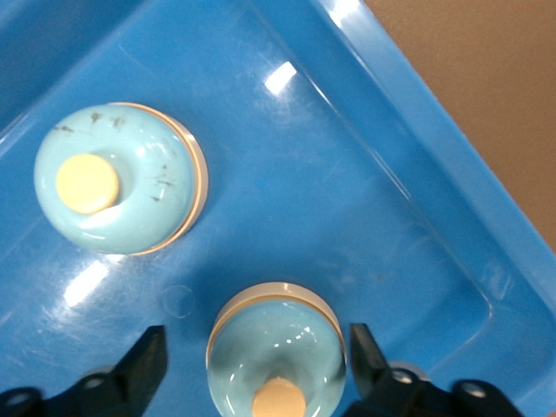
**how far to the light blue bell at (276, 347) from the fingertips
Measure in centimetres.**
around 3.8 cm

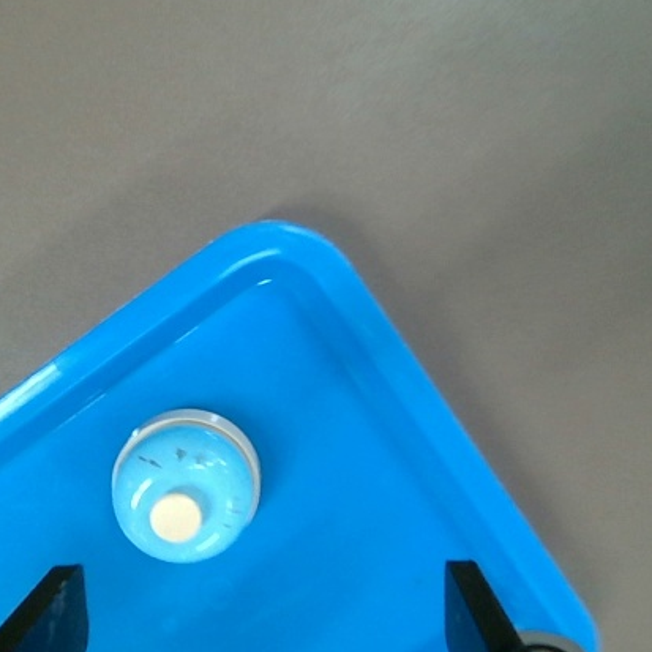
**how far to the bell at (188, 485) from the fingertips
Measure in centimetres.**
around 8.4 cm

